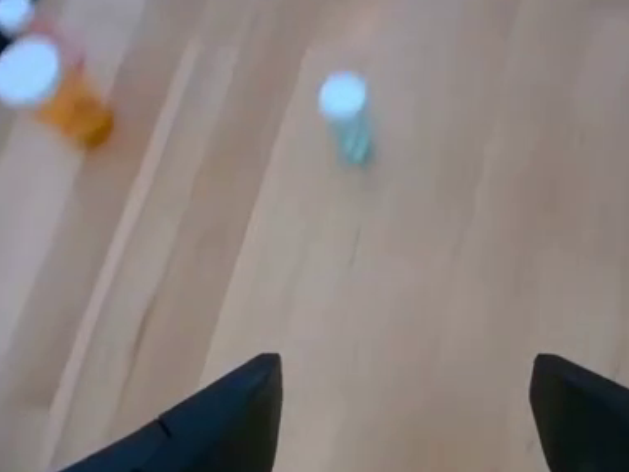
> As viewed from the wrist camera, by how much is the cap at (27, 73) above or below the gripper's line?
up by 72 millimeters
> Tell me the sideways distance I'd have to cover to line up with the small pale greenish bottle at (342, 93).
left by 19 millimeters
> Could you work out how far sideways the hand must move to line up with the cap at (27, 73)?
left by 219 millimeters
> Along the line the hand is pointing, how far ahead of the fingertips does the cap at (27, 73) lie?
around 264 millimeters
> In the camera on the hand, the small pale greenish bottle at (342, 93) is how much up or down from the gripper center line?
up by 59 millimeters
